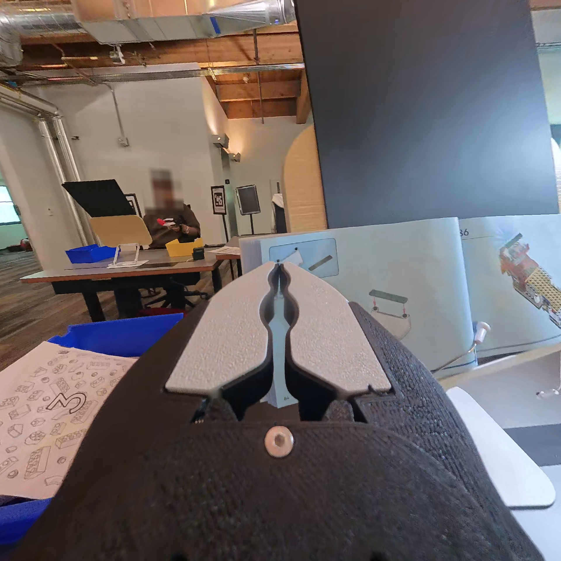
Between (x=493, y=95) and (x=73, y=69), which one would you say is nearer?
(x=493, y=95)

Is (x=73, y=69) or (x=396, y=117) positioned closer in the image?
(x=396, y=117)

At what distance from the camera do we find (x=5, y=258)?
16.148 ft

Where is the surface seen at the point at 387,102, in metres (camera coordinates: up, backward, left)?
(0.151, -0.200, -0.091)

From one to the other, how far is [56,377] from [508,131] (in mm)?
633

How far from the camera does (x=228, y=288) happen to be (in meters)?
0.10

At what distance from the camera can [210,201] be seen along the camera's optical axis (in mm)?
4221

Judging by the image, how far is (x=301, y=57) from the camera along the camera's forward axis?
364.7cm

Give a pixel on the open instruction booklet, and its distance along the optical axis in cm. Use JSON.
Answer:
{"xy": [394, 273], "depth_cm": 18.3}

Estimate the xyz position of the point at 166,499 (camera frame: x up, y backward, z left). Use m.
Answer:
(-0.039, -0.042, 0.020)

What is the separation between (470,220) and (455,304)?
0.08 m

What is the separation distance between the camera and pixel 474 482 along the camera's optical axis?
48 millimetres

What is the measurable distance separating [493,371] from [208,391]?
0.858ft

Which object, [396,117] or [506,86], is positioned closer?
[396,117]

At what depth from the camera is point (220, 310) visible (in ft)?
0.30

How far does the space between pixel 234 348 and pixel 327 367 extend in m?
0.03

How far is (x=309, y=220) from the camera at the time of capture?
183 mm

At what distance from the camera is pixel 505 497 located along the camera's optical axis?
0.24 metres

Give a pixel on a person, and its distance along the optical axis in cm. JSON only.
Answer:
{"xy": [173, 224], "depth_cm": 208.1}
